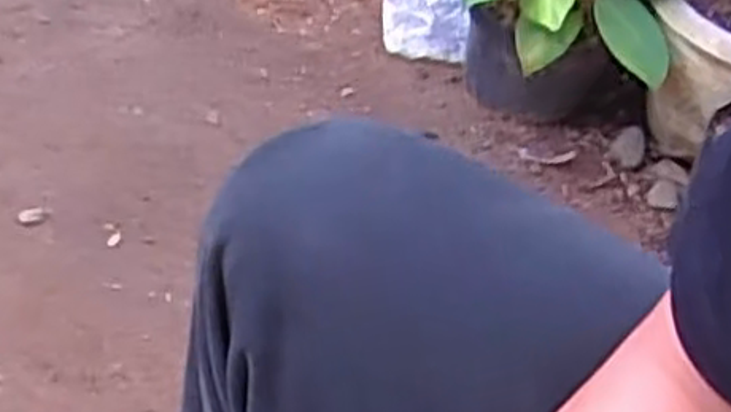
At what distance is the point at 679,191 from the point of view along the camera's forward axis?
998 mm

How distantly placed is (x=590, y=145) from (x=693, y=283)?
0.70 m

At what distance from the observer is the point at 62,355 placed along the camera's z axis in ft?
2.71

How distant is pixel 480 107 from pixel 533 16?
0.492 ft

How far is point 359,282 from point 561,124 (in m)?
0.67

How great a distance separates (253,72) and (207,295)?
64.5 centimetres

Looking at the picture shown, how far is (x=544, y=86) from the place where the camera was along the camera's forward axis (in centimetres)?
100.3

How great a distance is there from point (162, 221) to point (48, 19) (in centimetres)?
29.4

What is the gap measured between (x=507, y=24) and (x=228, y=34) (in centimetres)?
29.9

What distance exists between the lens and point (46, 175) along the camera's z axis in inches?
37.09

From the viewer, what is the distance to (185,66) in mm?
1054

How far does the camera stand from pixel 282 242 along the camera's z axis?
41.4 centimetres

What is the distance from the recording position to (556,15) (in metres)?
0.91

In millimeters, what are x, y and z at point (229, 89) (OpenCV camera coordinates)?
(-136, -116, 1039)

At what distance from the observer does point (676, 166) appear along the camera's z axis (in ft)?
3.34

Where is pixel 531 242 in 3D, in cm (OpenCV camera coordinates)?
(6.6, 1.4, 42.6)

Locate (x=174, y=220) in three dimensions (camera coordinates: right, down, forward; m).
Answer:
(-0.171, 0.013, 0.928)

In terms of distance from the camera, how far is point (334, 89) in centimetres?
104.2
